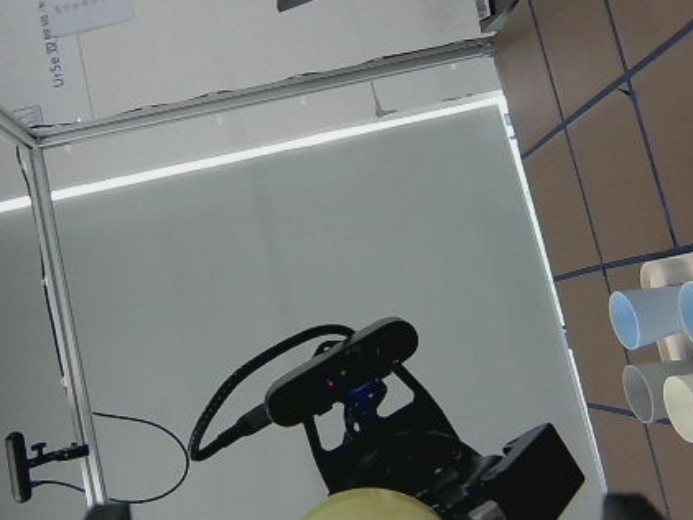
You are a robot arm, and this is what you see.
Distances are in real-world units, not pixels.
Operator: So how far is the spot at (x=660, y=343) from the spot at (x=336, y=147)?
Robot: approx 1.670m
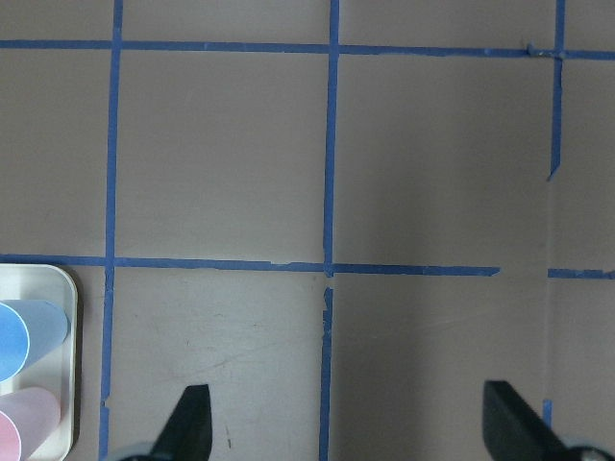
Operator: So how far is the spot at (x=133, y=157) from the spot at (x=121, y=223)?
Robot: approx 0.073m
